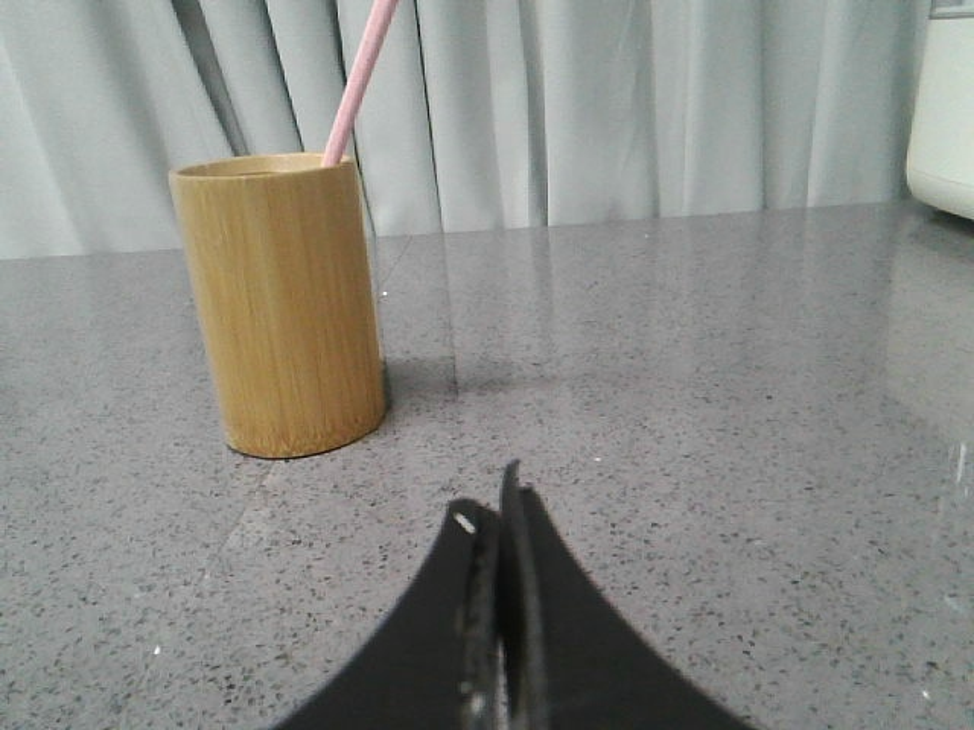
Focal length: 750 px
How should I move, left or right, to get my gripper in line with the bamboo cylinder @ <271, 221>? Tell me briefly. The bamboo cylinder @ <271, 221> is positioned to the gripper's left.
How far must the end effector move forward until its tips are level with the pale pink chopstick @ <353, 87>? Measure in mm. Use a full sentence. The forward offset of the pale pink chopstick @ <353, 87> from the gripper's fingertips along the approach axis is 232 millimeters.
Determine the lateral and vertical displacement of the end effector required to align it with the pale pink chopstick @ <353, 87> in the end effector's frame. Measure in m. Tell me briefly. You'd move 0.058 meters left and 0.062 meters up.
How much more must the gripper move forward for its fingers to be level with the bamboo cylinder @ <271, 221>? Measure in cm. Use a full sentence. Projected onto the approach axis, the distance from the fingertips to the bamboo cylinder @ <271, 221> comes to 21.2 centimeters.
